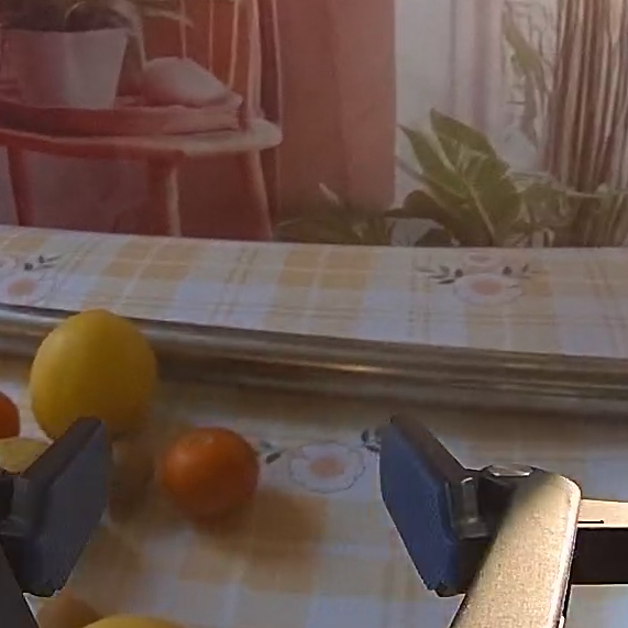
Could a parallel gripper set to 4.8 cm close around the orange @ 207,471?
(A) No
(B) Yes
(B) Yes
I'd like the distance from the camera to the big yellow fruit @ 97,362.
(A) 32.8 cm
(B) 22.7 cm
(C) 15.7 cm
(A) 32.8 cm
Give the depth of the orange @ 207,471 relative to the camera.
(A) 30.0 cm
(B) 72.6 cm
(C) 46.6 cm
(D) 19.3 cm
(A) 30.0 cm
